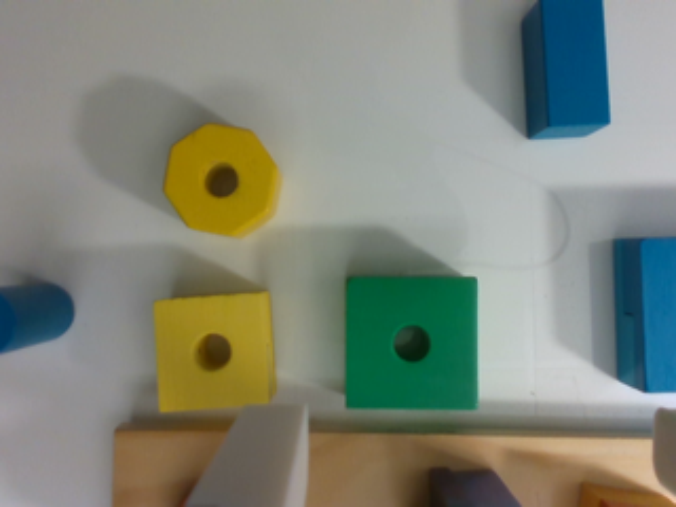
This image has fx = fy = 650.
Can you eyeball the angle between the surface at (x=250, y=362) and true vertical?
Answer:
roughly 86 deg
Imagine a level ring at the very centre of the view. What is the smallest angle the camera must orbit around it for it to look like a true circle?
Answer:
roughly 1 deg
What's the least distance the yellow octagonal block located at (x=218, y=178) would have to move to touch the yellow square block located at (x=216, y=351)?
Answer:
roughly 3 centimeters
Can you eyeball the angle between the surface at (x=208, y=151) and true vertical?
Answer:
roughly 89 deg
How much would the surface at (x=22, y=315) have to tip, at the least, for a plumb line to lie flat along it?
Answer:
roughly 3 deg
